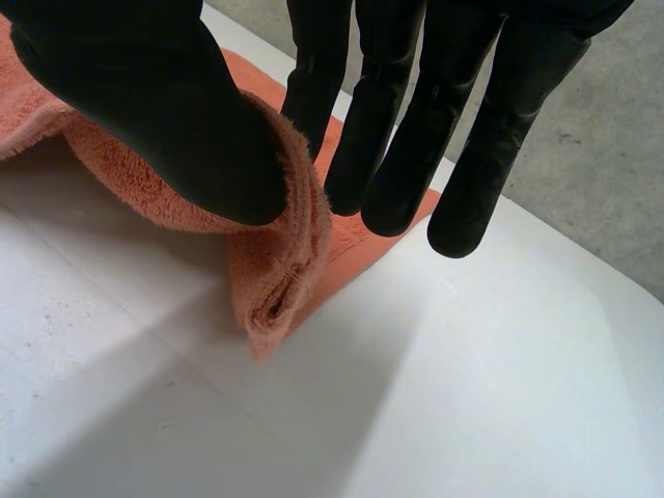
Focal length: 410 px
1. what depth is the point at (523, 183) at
58.4 centimetres.
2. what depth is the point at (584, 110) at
52.3 centimetres.
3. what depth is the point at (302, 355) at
17.7 centimetres.
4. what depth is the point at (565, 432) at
22.2 centimetres.
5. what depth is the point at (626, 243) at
55.5 centimetres.
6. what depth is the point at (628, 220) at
54.4 centimetres.
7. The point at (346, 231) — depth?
27.2 centimetres.
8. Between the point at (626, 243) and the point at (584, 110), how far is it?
19.1 centimetres.
